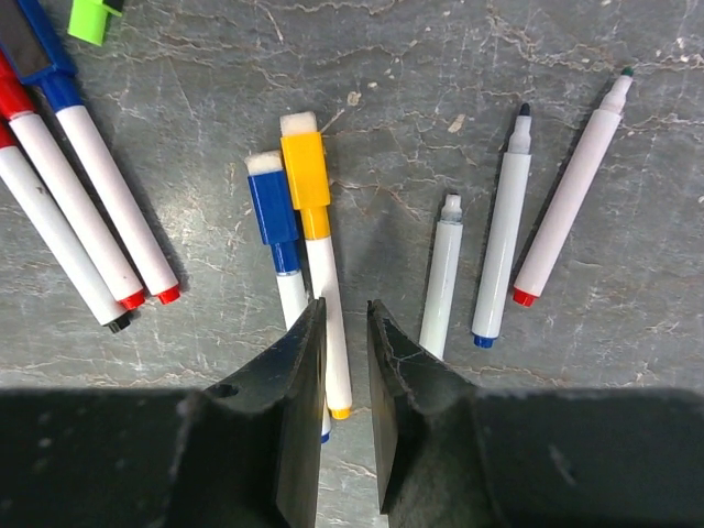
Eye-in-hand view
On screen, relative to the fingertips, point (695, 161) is higher.
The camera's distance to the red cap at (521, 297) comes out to 15.7 cm.
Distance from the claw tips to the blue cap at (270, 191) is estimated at 4.9 cm.
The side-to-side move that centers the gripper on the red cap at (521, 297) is 6.4 cm right.
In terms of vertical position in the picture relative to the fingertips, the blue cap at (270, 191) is further up.
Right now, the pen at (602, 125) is 10.7 cm from the gripper tips.
